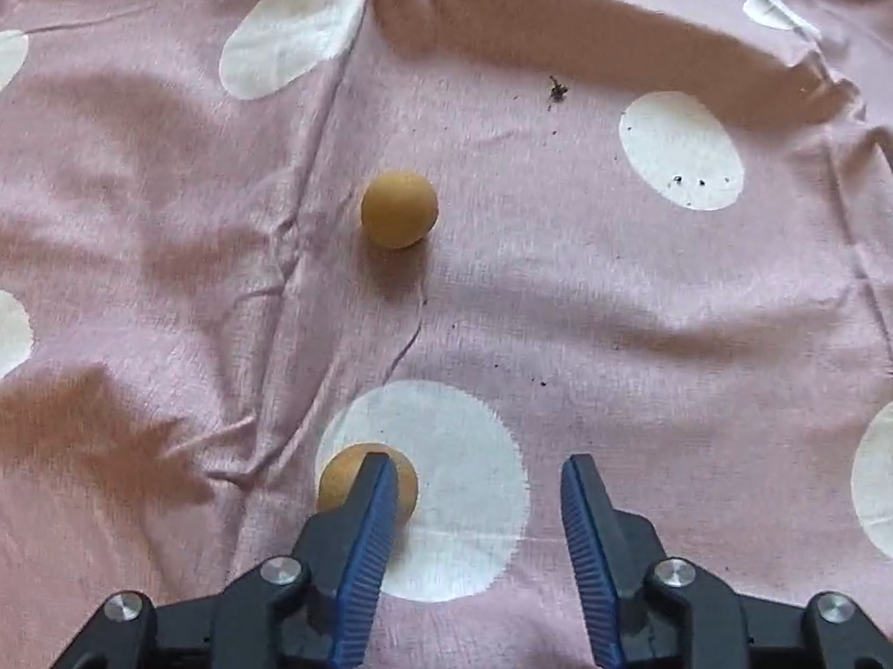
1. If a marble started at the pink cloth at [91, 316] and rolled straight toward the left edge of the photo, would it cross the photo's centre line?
no
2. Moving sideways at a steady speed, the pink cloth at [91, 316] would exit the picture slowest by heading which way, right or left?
right
